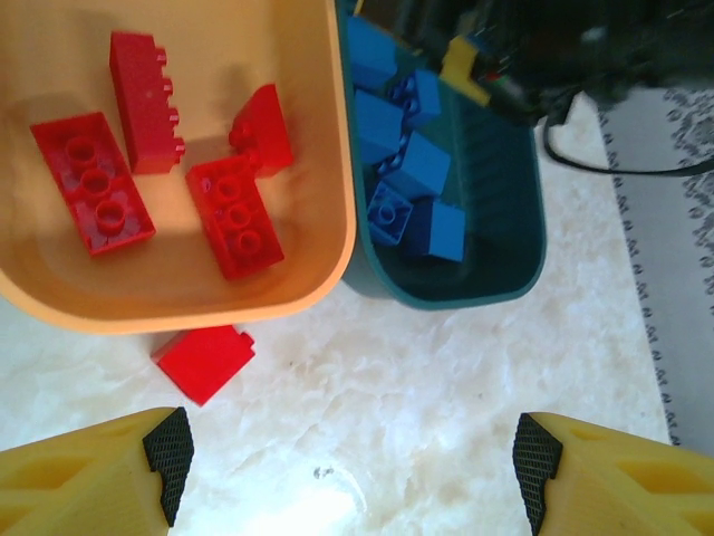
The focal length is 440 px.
Q: To extend this photo's scene beyond the red bricks seen at column 235, row 216, continuing away from the gripper, should I add canvas on the left or right edge?
A) left
B) right
A: A)
Q: Using column numbers that increase to the right, is the column of the red bricks seen at column 235, row 216 the smaller number compared with the blue bricks seen at column 413, row 168?
A) yes
B) no
A: A)
